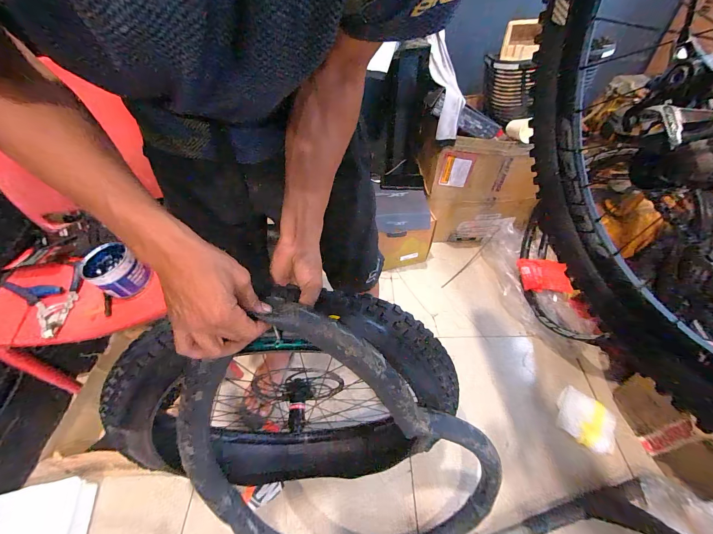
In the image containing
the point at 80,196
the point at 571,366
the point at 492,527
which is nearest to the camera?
the point at 80,196

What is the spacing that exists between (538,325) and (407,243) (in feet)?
1.804

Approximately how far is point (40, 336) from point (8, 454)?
18.67 inches

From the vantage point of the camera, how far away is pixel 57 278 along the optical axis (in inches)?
28.16

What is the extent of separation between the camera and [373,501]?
792 mm

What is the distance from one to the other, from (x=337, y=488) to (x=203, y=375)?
0.637 metres

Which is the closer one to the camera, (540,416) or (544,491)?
(544,491)

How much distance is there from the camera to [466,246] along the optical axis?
52.44 inches

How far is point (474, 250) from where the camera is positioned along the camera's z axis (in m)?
1.296

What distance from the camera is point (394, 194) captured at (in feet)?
3.681

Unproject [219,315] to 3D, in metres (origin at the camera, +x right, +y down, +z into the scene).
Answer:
(-0.134, 0.048, 0.297)

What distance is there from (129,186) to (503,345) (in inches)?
43.97

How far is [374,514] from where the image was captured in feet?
2.547

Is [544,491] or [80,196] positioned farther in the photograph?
[544,491]

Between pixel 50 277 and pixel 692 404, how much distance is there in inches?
45.51

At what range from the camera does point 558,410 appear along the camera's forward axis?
0.915m

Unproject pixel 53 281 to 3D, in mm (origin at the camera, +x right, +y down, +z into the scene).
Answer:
(-709, 33, 711)

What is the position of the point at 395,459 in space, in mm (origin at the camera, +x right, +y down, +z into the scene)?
(90, 448, 703)

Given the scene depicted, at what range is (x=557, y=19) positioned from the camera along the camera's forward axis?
0.404 meters

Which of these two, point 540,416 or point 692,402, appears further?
point 540,416

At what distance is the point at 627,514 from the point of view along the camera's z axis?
0.739 m

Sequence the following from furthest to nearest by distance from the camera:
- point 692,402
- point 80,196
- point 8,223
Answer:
point 8,223 > point 692,402 > point 80,196

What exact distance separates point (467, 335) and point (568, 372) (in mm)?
326
